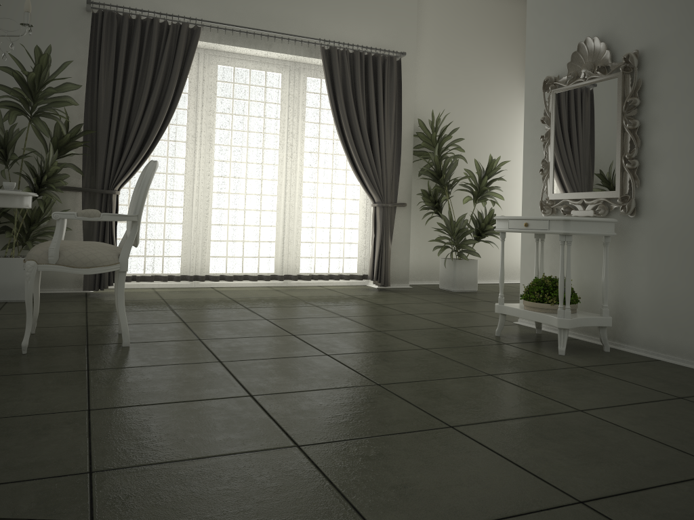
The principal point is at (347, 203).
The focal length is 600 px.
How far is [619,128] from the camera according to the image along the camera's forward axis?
370 cm

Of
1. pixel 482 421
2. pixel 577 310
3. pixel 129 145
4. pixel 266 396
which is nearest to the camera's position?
pixel 482 421

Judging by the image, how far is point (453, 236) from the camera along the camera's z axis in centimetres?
658

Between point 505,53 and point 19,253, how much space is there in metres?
6.13

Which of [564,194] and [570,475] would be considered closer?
[570,475]

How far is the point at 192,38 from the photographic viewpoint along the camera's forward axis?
5.77 meters

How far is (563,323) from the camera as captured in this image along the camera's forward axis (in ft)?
11.4

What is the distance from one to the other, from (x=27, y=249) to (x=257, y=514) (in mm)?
4431

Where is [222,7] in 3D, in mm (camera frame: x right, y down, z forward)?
(-1271, -2008, 6113)

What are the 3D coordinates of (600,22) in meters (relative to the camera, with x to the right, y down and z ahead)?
(1.68, -1.20, 3.97)

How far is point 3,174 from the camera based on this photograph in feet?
14.9

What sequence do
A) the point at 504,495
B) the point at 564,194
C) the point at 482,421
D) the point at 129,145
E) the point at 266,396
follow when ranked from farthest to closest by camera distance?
the point at 129,145 → the point at 564,194 → the point at 266,396 → the point at 482,421 → the point at 504,495

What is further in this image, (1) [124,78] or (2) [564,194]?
(1) [124,78]

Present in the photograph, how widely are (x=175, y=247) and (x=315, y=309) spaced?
1.76m

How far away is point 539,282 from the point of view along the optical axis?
3.81 meters

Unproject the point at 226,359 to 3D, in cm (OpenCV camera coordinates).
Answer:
(-62, 80, 307)

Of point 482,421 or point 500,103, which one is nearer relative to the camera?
point 482,421

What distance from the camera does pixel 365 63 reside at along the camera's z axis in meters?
6.58

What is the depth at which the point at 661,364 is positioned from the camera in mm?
3304

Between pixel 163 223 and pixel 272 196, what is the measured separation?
1106mm

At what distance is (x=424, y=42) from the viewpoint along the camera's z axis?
742 cm

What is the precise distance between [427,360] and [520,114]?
218 inches

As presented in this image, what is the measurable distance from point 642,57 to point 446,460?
289 centimetres
